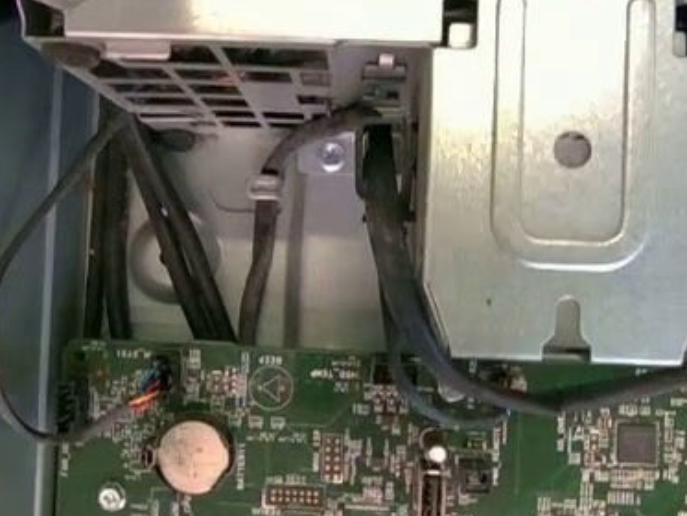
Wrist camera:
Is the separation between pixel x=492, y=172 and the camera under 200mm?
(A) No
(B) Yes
B
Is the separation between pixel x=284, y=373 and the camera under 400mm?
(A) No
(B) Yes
B
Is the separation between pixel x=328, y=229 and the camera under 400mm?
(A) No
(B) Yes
B
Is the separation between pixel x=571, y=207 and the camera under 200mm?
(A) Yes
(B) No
A
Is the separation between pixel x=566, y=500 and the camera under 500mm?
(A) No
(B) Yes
B
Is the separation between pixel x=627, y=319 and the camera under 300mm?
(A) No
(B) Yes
B
